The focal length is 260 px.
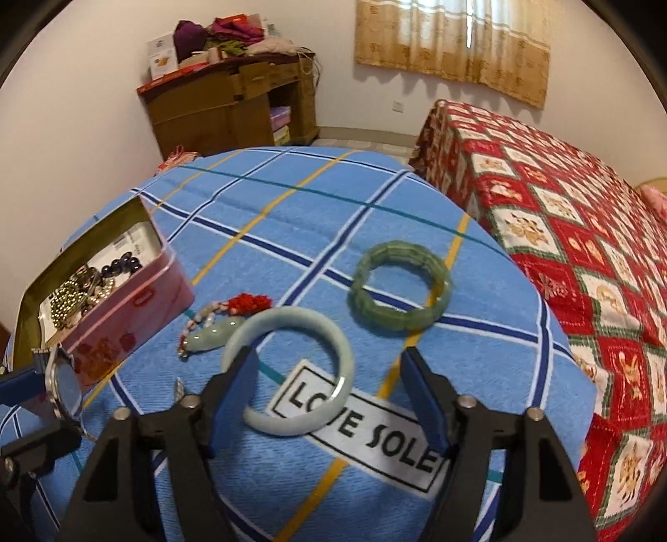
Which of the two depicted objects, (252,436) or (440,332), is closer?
(252,436)

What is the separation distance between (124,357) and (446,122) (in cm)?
88.6

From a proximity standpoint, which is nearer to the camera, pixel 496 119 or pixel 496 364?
pixel 496 364

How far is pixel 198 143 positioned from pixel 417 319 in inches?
52.18

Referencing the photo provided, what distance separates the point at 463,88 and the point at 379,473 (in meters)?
2.211

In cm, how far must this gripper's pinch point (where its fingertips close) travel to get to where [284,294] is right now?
5.6

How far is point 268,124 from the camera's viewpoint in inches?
45.03

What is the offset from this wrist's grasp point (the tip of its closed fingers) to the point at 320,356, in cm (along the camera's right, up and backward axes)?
(-0.4, -0.4, -1.0)

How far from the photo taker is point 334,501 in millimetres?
85

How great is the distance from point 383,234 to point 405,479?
0.529ft

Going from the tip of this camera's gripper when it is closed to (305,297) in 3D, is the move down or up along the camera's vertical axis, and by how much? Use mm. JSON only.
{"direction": "up", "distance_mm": 28}

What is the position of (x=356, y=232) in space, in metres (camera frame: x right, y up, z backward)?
(0.023, 0.040, -0.194)

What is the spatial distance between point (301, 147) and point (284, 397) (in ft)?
1.016

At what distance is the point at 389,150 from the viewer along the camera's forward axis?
5.818ft

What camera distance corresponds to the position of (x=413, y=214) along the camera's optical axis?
0.656 feet

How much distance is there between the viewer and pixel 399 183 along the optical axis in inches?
9.22

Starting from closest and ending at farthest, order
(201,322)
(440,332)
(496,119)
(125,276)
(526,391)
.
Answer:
(526,391) → (440,332) → (201,322) → (125,276) → (496,119)

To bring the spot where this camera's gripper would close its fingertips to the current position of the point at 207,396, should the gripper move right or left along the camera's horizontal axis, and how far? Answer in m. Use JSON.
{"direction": "left", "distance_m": 0.042}

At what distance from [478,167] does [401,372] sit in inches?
15.57

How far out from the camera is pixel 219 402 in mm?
74

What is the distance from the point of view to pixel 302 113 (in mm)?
1546

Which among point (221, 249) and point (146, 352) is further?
point (221, 249)

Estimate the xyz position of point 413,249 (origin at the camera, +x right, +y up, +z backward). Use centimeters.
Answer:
(5.9, 2.3, -16.5)

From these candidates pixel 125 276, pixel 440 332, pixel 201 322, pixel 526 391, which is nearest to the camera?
pixel 526 391

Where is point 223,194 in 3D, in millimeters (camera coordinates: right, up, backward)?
(-110, 97, -249)

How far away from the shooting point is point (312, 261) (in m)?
0.182

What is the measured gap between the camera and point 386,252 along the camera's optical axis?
0.555ft
